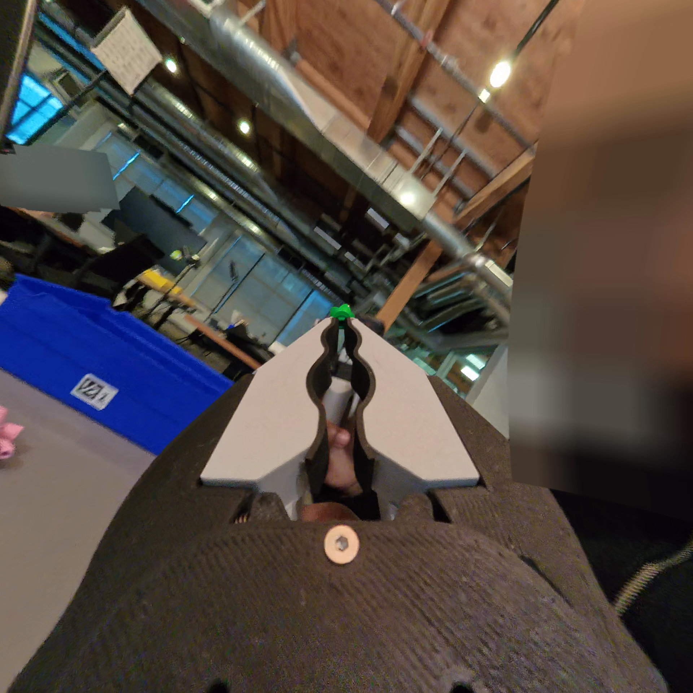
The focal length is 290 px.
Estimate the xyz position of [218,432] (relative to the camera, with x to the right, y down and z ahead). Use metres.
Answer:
(-0.033, 0.022, 0.075)

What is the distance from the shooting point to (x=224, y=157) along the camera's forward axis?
4476 millimetres

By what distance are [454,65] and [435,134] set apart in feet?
3.790

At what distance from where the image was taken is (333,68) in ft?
9.385

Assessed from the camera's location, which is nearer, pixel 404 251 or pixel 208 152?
pixel 404 251

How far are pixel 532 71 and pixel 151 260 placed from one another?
117.72 inches

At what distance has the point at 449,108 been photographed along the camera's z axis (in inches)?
99.90

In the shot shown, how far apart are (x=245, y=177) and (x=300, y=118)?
2523mm

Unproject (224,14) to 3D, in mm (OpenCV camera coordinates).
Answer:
(-934, -2546, 2230)

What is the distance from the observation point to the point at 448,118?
2621 millimetres

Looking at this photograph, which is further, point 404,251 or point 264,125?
point 264,125

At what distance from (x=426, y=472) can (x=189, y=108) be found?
19.511ft

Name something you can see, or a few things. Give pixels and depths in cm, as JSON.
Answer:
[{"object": "blue bin", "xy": [94, 360], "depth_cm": 36.4}]

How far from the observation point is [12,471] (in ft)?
0.784

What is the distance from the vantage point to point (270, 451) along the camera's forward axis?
7.0 cm

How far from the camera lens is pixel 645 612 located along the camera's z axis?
19.0 cm

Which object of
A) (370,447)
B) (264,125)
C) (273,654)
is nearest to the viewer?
(273,654)

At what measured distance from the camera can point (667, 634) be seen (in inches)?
7.01
